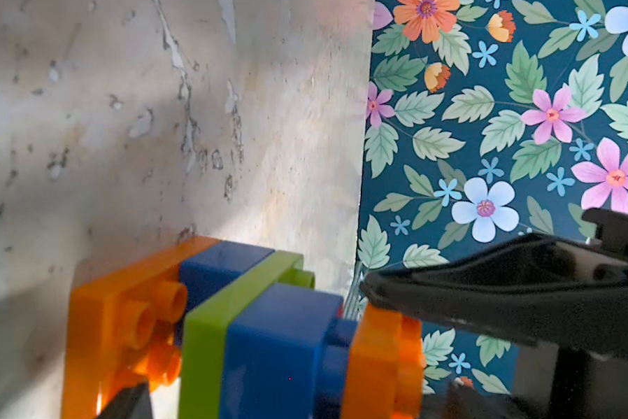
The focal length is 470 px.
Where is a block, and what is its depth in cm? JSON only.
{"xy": [287, 343], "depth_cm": 8.8}
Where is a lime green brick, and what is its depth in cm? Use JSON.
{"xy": [208, 322], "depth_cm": 9.0}
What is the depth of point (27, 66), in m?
0.089
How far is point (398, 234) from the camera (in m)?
0.746
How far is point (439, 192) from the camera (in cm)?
71.7
